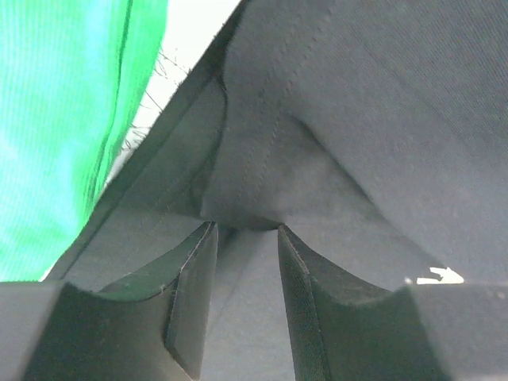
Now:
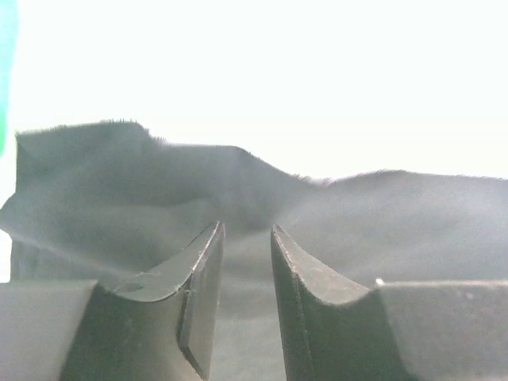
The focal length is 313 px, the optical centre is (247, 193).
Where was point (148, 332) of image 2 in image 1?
on the gripper
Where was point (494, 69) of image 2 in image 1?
out of view
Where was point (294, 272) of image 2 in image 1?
on the gripper
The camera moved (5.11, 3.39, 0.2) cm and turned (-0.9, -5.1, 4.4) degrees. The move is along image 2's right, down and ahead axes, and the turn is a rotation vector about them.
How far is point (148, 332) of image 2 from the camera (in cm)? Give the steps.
Same point in image 1: it moves with the camera, so can't triangulate
Depth ~ 5.1 cm
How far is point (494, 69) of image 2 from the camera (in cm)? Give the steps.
Same point in image 1: out of view, so can't triangulate
Depth ~ 15.0 cm
